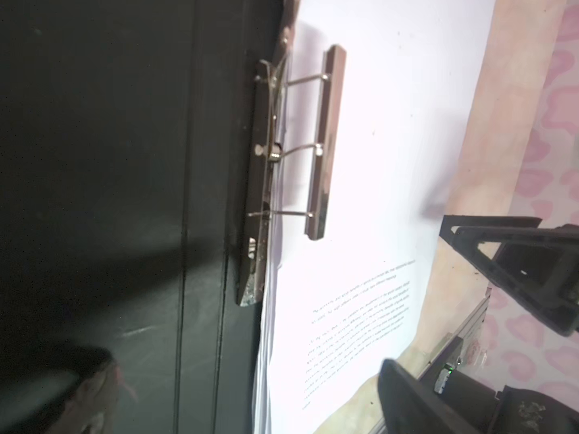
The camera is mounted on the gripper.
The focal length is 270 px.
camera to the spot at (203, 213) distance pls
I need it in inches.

About 3.8 inches from the camera.

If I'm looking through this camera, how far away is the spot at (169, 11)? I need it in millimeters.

I'd estimate 74 millimeters.

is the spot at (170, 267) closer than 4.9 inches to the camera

Yes

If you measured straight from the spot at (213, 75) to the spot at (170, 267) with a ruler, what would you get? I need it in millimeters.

Best guess: 64 millimeters.

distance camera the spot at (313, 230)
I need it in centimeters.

It's roughly 12.0 centimeters from the lens.

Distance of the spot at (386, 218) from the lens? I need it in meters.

Somewhere near 0.207 meters.

